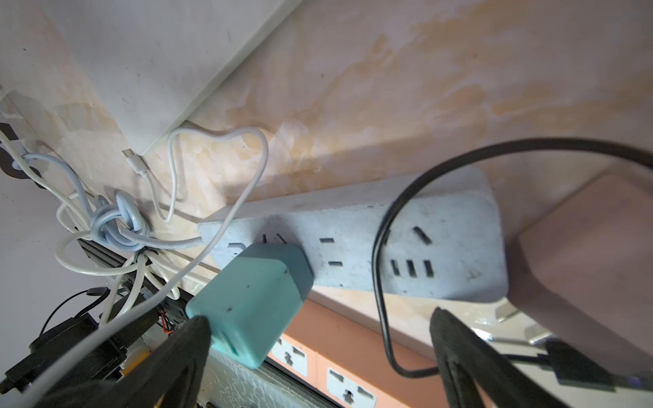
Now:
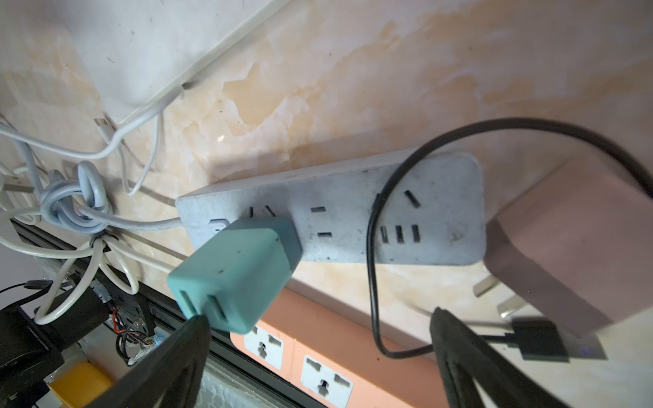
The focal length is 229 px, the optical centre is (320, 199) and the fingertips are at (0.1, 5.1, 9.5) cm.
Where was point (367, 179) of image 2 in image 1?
[373, 213]
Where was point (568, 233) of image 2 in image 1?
[600, 266]
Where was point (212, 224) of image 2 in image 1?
[230, 248]
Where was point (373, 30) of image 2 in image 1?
[365, 46]
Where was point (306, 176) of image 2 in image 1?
[312, 208]
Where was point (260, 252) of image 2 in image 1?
[268, 286]
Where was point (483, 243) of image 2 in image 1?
[504, 283]
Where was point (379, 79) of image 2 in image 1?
[376, 97]
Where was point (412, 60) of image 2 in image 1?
[409, 74]
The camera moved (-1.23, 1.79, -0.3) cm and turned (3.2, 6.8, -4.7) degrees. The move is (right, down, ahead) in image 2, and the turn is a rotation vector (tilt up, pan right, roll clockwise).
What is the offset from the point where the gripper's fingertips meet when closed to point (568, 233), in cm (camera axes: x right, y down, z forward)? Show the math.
In image 1: (600, 266)
Lens distortion: small
With the camera's turn undone = (600, 266) rotated by (-3.2, -6.8, 4.7) degrees = (539, 291)
Disparity in y = 291 - 233 = 58 px
Pixels from centre = 291 - 199 = 92 px
Depth = (focal length * move down - pixels from centre * move ahead) / disparity = (229 * 1.79 - 92 * (-0.3)) / 58 = (409.91 - (-27.6)) / 58 = 437.51 / 58 = 7.5 cm
Right of the camera = (x - centre x) * depth / focal length = (568 - 320) * 7.5 / 229 = 8.1 cm
Down from the camera = (y - centre y) * depth / focal length = (233 - 199) * 7.5 / 229 = 1.1 cm
Offset = (right, down, depth) - fingertips = (8.1, 1.1, 7.5) - (0.1, 5.1, 9.5) = (8.0, -4.0, -2.0) cm
Between the fingers? no
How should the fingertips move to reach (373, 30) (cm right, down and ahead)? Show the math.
In image 1: (365, 46)
Lens distortion: small
With the camera's turn undone = (365, 46) rotated by (-3.2, -6.8, 4.7) degrees = (347, 69)
Disparity in y = 69 - 30 = 39 px
Pixels from centre = 69 - 199 = -130 px
Depth = (focal length * move down - pixels from centre * move ahead) / disparity = (229 * 1.79 - (-130) * (-0.3)) / 39 = (409.91 - 39) / 39 = 370.91 / 39 = 9.5 cm
Right of the camera ≈ 2.2 cm
Down from the camera ≈ -6.5 cm
Offset = (right, down, depth) - fingertips = (2.2, -6.5, 9.5) - (0.1, 5.1, 9.5) = (2.1, -11.6, 0.0) cm
Between the fingers? no
